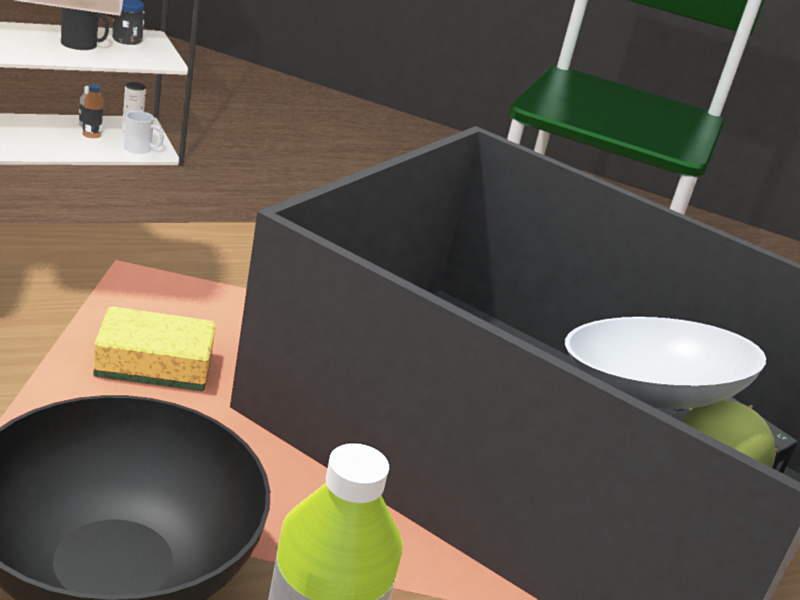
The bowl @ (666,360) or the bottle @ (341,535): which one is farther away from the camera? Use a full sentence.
Out of the bowl @ (666,360) and the bottle @ (341,535), the one further from the camera is the bowl.
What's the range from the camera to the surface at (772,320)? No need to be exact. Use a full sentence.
In this image, the depth of the surface at (772,320) is roughly 0.87 m.
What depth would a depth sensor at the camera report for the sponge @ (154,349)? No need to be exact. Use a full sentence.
The scene depth at the sponge @ (154,349) is 0.83 m.
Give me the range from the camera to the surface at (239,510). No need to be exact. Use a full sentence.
The surface at (239,510) has a depth from the camera of 0.69 m.
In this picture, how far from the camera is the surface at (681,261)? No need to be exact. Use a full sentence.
The surface at (681,261) sits 0.90 m from the camera.
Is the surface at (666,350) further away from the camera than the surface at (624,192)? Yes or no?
No
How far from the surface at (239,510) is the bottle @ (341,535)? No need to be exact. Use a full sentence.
As the crow flies, the bottle @ (341,535) to the surface at (239,510) is 0.17 m.
